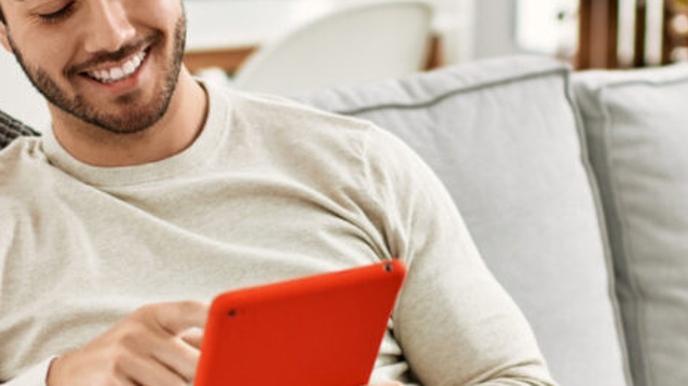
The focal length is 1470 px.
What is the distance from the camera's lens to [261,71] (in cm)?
266

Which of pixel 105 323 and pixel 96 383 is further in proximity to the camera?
pixel 105 323

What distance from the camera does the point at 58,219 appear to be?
4.10ft

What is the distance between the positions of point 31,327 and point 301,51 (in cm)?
153

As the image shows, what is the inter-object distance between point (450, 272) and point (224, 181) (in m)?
0.22

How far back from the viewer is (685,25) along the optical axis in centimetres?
389

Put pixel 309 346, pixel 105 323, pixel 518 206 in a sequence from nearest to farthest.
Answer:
pixel 309 346, pixel 105 323, pixel 518 206

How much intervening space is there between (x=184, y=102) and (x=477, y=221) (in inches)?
14.8

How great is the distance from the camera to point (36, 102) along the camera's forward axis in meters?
2.62

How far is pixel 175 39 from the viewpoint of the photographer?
1275 mm

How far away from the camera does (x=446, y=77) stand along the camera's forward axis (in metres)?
1.64

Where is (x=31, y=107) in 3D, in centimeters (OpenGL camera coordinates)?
(-55, 15, -261)

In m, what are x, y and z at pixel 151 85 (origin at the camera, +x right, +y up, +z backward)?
(-0.16, 0.09, -1.25)

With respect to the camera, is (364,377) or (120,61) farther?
(120,61)

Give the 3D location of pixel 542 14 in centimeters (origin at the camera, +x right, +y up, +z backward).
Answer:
(67, 60, -497)

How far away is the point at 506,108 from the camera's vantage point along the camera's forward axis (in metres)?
1.62

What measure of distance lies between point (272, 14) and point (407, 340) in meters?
2.20

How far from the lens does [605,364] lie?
159 centimetres

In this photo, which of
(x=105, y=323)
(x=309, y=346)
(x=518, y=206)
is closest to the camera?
(x=309, y=346)

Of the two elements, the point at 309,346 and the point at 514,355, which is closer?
the point at 309,346

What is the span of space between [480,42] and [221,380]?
429 cm

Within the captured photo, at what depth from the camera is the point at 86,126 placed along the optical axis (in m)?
1.27

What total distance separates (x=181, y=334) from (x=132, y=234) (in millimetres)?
267
